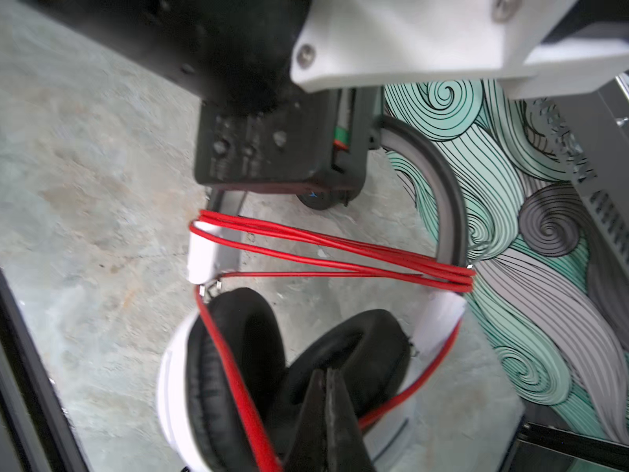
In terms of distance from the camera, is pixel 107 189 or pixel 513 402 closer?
pixel 107 189

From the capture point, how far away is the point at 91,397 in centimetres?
33.4

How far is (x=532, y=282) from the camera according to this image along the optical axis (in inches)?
21.60

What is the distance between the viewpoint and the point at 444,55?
0.220 feet

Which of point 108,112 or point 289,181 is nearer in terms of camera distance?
point 289,181

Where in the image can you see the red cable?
(325, 249)

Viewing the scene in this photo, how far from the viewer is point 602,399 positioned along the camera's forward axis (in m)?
0.517

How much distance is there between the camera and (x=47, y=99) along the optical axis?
1.325ft

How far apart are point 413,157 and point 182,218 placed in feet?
1.290

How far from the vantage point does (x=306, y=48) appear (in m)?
0.073

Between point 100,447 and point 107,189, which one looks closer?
point 100,447

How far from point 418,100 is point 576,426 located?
776 millimetres

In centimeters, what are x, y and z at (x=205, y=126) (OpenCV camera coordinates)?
(-4.4, -4.2, 10.9)

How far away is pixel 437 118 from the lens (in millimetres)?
584

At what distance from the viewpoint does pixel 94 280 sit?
0.367 metres

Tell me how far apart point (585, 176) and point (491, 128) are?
236 millimetres

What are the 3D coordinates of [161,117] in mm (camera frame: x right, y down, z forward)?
(-263, -192, 467)

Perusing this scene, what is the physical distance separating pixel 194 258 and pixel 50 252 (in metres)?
0.329
